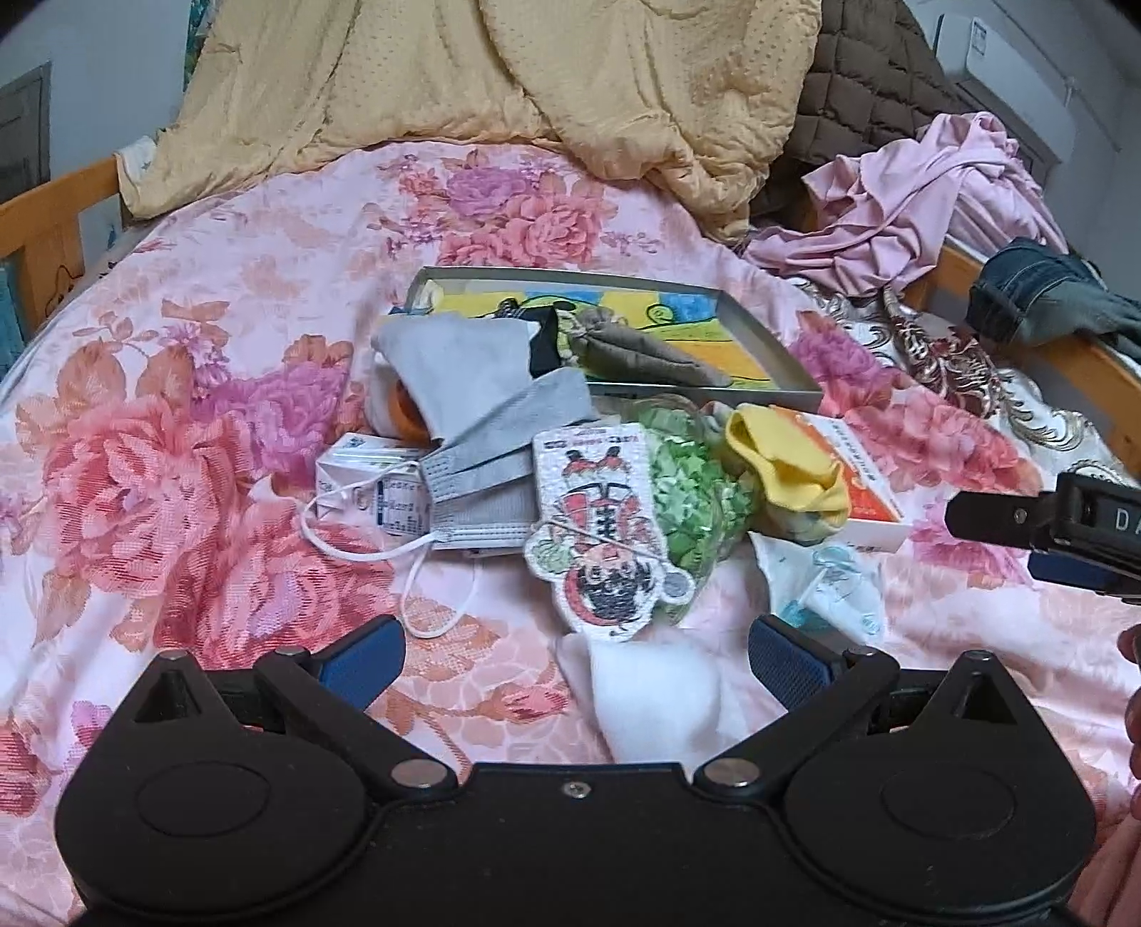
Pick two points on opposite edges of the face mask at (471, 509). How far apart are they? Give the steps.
Physical size ≈ 5.2 cm
Endpoints: (439, 448), (493, 550)
Apparent size = √((493 - 439)² + (550 - 448)²) = 115 px
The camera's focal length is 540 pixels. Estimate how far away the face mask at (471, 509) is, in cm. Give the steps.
Distance = focal length · physical size / apparent size = 540 · 5.2 / 115 = 24.4 cm
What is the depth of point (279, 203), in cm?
53.4
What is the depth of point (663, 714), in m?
0.211
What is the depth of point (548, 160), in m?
0.712
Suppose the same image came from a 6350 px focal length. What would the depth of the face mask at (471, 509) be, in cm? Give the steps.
Distance = focal length · physical size / apparent size = 6350 · 5.2 / 115 = 287.1 cm
